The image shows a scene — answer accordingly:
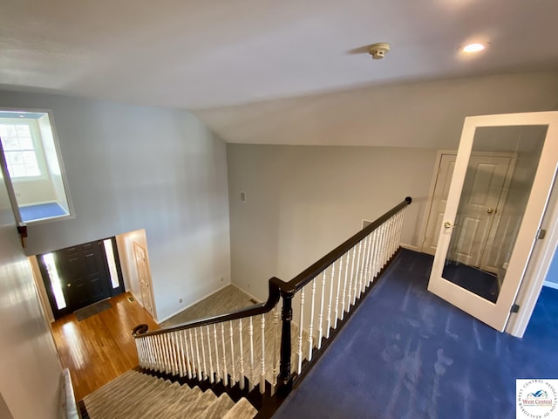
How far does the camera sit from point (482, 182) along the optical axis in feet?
8.76

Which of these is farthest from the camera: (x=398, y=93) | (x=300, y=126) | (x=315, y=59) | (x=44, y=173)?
(x=44, y=173)

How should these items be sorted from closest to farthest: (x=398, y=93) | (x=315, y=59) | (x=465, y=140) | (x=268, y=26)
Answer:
1. (x=268, y=26)
2. (x=315, y=59)
3. (x=465, y=140)
4. (x=398, y=93)

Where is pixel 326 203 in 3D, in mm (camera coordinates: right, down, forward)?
(952, -114, 4816)

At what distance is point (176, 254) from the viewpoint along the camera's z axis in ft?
19.4

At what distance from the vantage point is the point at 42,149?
15.8ft

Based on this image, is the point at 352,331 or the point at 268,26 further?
the point at 352,331

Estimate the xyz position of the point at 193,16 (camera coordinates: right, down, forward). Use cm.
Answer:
(-45, -103, 128)

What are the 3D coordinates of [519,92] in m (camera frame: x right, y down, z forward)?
(2.23, -1.09, 2.23)

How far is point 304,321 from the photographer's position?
5.60 meters

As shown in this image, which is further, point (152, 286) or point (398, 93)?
point (152, 286)

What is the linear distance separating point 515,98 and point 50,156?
21.3 feet

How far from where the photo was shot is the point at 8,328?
1.17 m

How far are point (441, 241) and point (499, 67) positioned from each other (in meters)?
1.63

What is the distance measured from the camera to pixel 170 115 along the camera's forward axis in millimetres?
5117

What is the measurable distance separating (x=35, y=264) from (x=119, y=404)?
4482 millimetres

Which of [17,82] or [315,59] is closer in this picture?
[315,59]

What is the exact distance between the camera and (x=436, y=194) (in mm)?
3535

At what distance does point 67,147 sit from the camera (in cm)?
396

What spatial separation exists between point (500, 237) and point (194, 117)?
5.76 meters

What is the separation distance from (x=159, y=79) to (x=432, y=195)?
3872 mm

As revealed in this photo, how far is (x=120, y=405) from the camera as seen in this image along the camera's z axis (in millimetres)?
3098

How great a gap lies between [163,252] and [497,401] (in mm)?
5828
